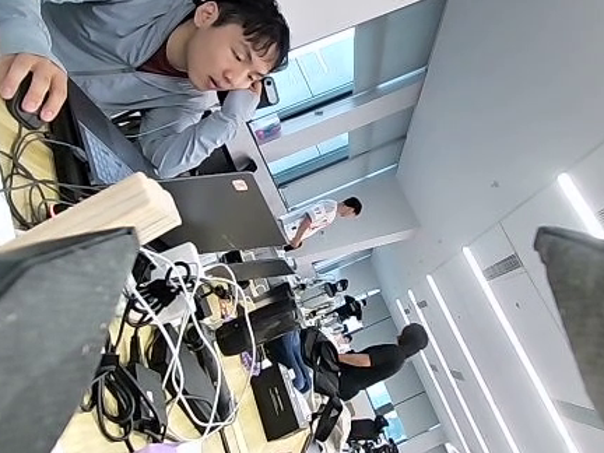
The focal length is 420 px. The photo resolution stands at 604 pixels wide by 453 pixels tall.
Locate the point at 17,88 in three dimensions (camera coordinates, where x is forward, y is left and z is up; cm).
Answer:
(59.5, 37.9, 18.5)

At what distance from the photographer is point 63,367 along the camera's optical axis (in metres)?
0.078

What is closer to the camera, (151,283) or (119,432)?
(119,432)

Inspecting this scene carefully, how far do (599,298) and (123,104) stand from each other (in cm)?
111.7

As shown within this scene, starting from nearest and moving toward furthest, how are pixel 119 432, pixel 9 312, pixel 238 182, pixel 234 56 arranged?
pixel 9 312, pixel 119 432, pixel 238 182, pixel 234 56

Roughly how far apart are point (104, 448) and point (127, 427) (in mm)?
45

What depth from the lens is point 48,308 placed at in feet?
0.240

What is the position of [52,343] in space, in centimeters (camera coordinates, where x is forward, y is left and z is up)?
(7.5, 4.1, -1.9)

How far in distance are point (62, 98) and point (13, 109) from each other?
6.2cm

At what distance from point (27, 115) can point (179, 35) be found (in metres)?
0.450

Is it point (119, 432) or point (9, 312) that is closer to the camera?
point (9, 312)

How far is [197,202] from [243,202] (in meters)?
0.075

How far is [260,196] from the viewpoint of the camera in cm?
70.9

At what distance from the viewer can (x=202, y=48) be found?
0.921m

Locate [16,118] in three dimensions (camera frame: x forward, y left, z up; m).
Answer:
(0.590, 0.376, 0.144)

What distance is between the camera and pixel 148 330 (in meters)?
0.707

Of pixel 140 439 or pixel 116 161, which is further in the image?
pixel 116 161

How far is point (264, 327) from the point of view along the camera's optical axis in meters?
1.113

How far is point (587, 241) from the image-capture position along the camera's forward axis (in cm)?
7.5

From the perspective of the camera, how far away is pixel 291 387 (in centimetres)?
130.6

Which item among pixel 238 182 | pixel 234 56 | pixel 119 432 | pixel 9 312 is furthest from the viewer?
pixel 234 56

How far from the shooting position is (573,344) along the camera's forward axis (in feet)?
0.263

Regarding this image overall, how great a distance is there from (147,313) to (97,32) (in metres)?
0.643
